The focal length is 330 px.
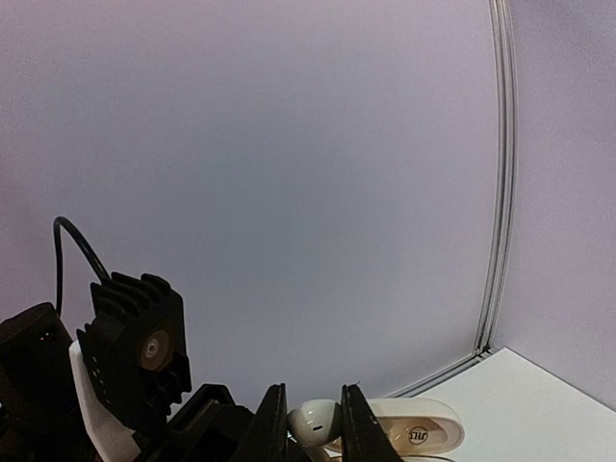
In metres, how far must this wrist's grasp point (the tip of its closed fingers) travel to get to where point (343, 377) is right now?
0.508

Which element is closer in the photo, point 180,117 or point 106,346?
point 106,346

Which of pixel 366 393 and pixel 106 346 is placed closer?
pixel 106 346

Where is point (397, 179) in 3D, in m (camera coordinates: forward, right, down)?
(0.499, 0.137, -0.079)

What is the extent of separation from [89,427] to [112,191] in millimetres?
321

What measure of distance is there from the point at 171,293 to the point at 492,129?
657 millimetres

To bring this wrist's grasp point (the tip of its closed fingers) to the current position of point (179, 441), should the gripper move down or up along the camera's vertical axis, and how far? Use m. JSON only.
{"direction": "down", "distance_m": 0.038}

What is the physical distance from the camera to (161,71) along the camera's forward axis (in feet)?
1.101

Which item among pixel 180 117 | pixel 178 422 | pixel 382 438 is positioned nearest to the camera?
pixel 382 438

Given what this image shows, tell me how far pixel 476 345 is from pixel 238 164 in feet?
2.251

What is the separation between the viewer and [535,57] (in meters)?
0.470

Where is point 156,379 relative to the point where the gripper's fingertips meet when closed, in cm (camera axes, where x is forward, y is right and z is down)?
(0.4, -5.4, -0.1)

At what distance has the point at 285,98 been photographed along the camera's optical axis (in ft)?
1.324

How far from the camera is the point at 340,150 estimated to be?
45.1 cm

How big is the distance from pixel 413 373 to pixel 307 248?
1.288ft

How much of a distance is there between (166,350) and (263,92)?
362 millimetres

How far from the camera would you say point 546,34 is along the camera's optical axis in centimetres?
43.1

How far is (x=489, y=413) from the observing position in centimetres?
46.4

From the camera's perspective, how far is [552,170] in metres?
0.497

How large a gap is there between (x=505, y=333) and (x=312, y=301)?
49.2 centimetres

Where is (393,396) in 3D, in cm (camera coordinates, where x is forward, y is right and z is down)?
(59.6, 17.0, 33.7)

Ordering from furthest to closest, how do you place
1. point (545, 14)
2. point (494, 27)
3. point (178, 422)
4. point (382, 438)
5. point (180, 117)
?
point (494, 27)
point (545, 14)
point (180, 117)
point (178, 422)
point (382, 438)

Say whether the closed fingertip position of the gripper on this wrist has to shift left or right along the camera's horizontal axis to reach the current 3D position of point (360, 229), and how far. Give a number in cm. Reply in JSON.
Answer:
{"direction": "right", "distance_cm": 7.5}

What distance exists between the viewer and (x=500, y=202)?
1.983 ft

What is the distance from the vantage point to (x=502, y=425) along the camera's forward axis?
0.428m

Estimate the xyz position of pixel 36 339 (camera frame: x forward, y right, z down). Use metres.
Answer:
(0.121, -0.141, 0.056)

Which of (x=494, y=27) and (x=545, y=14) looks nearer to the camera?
(x=545, y=14)
